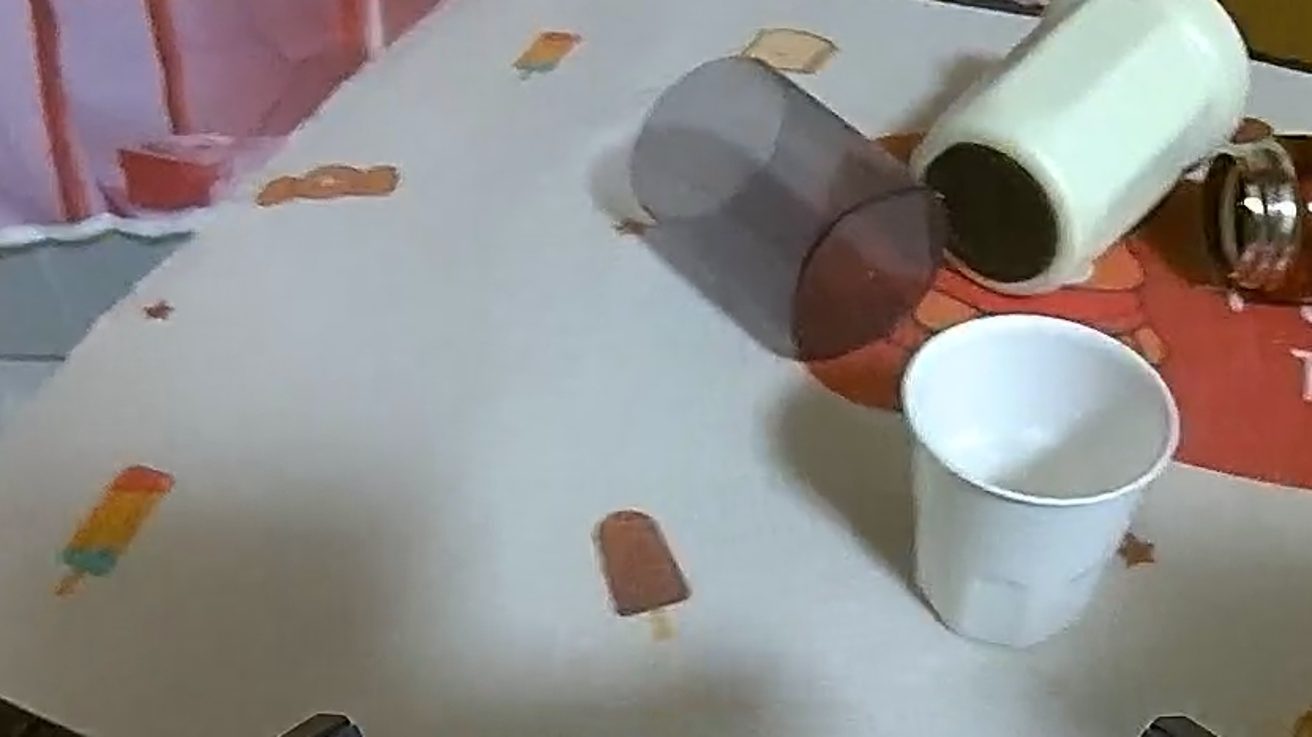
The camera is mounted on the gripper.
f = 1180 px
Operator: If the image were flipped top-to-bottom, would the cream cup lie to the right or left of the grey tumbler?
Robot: Right
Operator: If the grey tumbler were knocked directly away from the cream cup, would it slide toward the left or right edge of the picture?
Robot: Left
